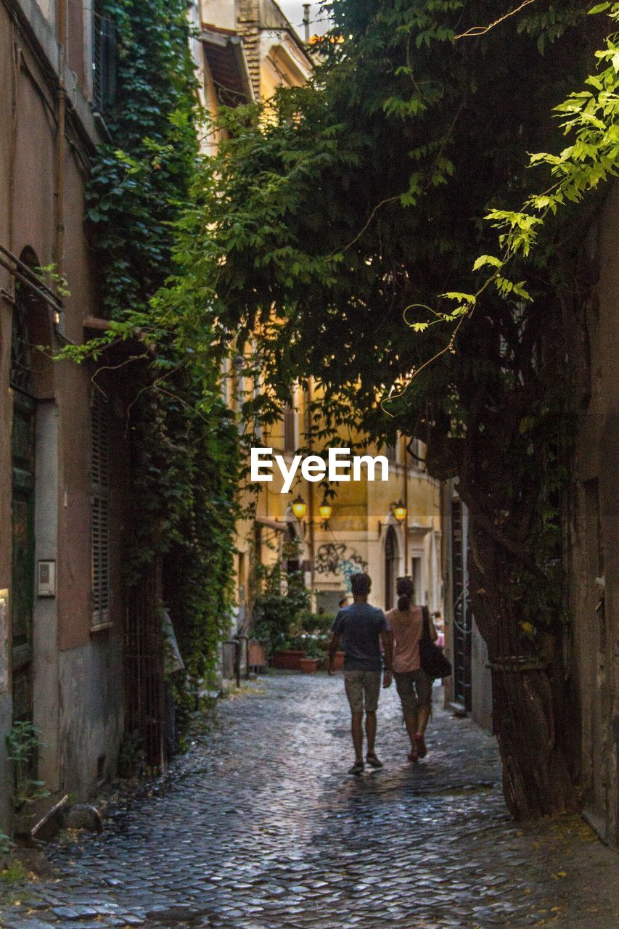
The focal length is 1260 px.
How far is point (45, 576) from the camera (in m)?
9.03
